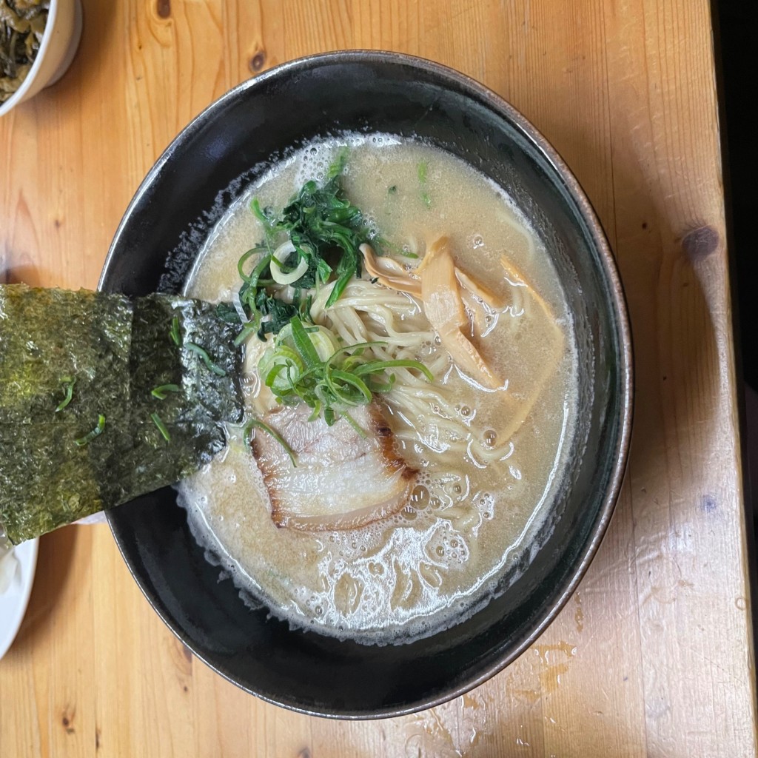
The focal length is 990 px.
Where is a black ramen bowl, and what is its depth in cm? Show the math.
Position in the image: (600, 383)
Edges: (364, 51), (382, 715)
Apparent size = √((382 - 364)² + (715 - 51)²) = 664 px
True size ≈ 19.8 cm
Depth = focal length × true size / apparent size = 990 × 19.8 / 664 = 29.5 cm
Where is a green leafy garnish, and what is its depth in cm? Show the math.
Position in the image: (312, 244)
Edges: (239, 343), (346, 150)
Apparent size = √((346 - 239)² + (343 - 150)²) = 221 px
True size ≈ 7.2 cm
Depth = focal length × true size / apparent size = 990 × 7.2 / 221 = 32.3 cm
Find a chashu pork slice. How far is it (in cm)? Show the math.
Position in the image: (331, 470)
Edges: (255, 458), (411, 482)
Apparent size = √((411 - 255)² + (482 - 458)²) = 158 px
True size ≈ 5.1 cm
Depth = focal length × true size / apparent size = 990 × 5.1 / 158 = 32.0 cm
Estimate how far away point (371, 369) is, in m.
0.309
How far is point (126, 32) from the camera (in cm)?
36.3
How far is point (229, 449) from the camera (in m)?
0.336
